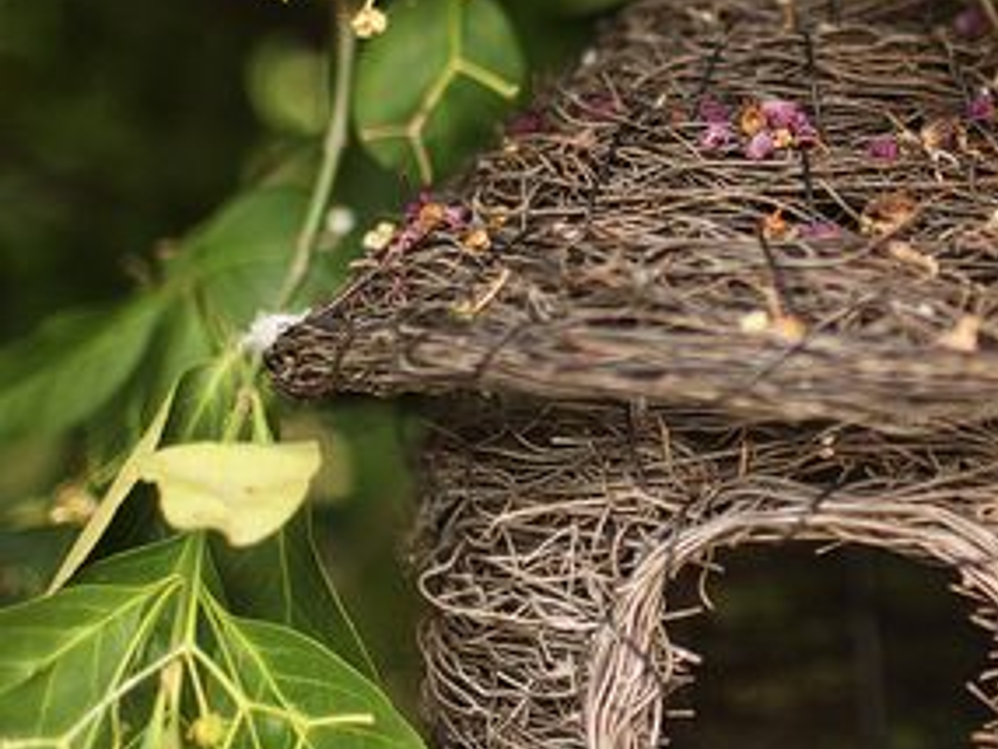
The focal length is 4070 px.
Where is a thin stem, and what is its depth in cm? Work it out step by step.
Pixel: (323, 159)
Edges: (281, 309), (344, 15)
Span in the image = sqrt((344 - 281)^2 + (309 - 15)^2) = 301 px
Real span ≈ 6.1 cm
Depth = focal length * real span / span in the image = 4070 * 6.1 / 301 = 82.5 cm
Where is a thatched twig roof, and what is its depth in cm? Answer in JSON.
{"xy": [849, 222], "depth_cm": 70.1}
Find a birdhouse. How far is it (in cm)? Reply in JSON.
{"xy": [852, 526], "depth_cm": 70.5}
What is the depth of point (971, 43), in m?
0.749
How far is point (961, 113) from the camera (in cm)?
73.1
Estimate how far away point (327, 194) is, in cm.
81.2
